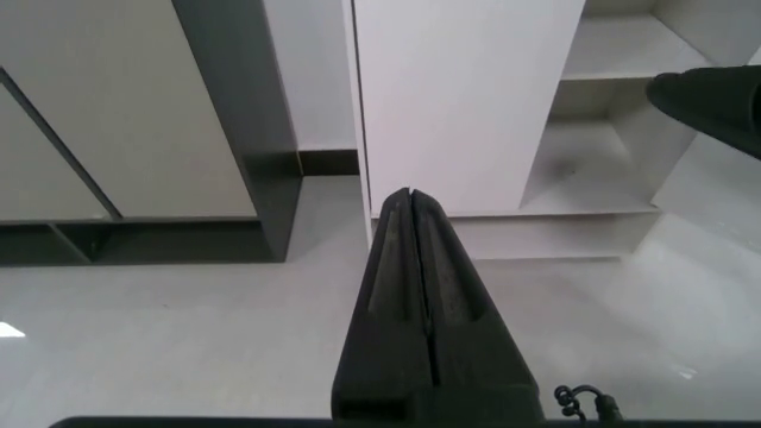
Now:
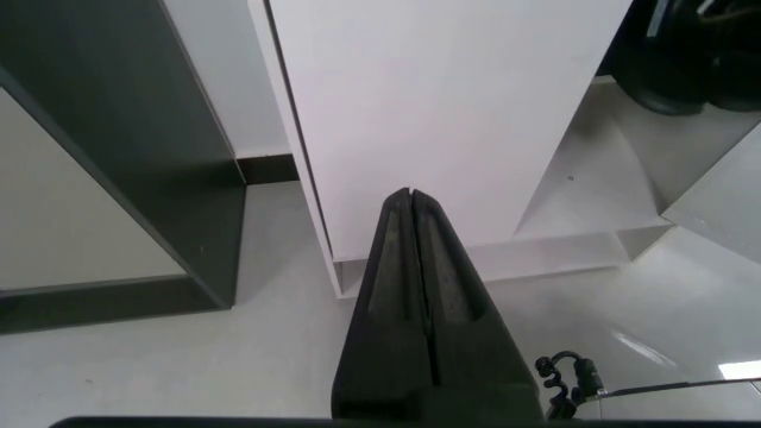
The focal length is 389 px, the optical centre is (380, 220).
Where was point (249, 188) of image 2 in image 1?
[304, 178]
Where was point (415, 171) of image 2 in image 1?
[438, 134]
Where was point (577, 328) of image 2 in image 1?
[579, 305]
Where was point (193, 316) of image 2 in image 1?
[251, 268]
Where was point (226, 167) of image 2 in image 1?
[289, 156]
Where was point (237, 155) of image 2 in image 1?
[299, 147]
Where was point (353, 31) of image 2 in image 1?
[400, 19]
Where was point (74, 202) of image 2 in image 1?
[196, 140]
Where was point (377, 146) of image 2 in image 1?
[411, 109]
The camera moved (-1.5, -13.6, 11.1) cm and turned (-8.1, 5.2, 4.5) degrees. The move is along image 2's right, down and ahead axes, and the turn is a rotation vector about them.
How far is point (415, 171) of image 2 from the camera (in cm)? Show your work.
In image 1: (438, 134)
Lens distortion: small
Without the rotation = (438, 134) rotated by (8.1, -5.2, -4.5) degrees = (395, 72)
Shift in y = 72 - 171 = -99 px
Pixels from centre = 72 - 220 = -148 px
Depth = (focal length * move down - pixels from centre * move ahead) / shift = (389 * (-13.6) - (-148) * 11.1) / (-99) = (-5290.4 - (-1642.8)) / (-99) = -3647.6 / (-99) = 36.8 cm
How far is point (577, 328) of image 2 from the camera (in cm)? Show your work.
In image 1: (579, 305)
Lens distortion: small
Without the rotation = (579, 305) rotated by (8.1, -5.2, -4.5) degrees = (537, 233)
Shift in y = 233 - 328 = -95 px
Pixels from centre = 233 - 220 = 13 px
Depth = (focal length * move down - pixels from centre * move ahead) / shift = (389 * (-13.6) - 13 * 11.1) / (-95) = (-5290.4 - 144.3) / (-95) = -5434.7 / (-95) = 57.2 cm
